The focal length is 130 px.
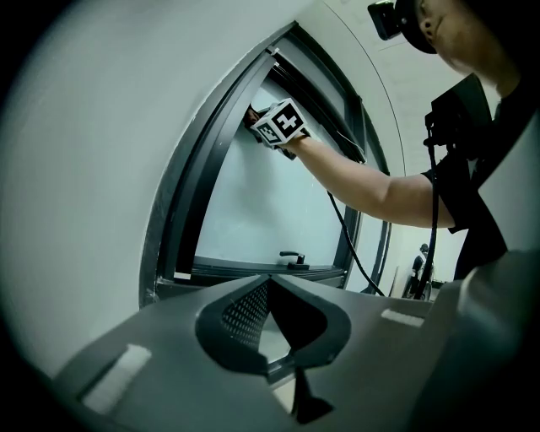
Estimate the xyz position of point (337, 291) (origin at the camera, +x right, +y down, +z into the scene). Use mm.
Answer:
(45, 53, 73)

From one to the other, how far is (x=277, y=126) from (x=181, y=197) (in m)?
0.23

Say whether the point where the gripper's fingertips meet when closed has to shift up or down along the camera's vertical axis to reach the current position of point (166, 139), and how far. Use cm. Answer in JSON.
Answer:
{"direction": "up", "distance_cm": 18.7}

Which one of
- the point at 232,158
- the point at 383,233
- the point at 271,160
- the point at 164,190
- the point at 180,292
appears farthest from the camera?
the point at 383,233

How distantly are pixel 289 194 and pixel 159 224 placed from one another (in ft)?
1.39

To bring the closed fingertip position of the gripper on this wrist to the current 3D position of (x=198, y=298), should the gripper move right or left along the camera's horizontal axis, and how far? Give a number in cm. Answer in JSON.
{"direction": "left", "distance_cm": 5.2}

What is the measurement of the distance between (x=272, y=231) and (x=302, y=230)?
15.9 centimetres

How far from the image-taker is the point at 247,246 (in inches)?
15.97

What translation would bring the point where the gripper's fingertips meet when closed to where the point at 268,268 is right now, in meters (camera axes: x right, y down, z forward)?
(-0.016, 0.132, 0.299)

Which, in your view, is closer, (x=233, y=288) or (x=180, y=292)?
(x=233, y=288)

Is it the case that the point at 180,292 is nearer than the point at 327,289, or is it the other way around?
the point at 327,289

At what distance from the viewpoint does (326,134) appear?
0.63 m

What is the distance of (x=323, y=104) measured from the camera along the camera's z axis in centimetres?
47.0

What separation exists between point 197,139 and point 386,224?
8.671 feet

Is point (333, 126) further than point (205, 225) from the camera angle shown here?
Yes

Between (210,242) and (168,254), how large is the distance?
0.13 m

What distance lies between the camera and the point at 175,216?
0.22 metres

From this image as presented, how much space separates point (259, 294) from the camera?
0.09 metres

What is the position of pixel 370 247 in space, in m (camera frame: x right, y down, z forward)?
(1.253, 0.425, 1.337)

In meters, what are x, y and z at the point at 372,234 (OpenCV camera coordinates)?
(1.251, 0.251, 1.322)

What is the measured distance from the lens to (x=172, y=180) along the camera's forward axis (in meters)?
0.20

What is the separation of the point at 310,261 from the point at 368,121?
1780 millimetres

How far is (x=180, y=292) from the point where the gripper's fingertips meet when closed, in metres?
0.27

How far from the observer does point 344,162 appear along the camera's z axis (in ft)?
0.80

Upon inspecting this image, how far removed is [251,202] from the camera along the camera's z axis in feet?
1.33

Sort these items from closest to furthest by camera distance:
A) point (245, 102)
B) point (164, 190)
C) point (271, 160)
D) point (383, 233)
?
point (164, 190)
point (245, 102)
point (271, 160)
point (383, 233)

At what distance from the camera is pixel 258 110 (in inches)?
15.32
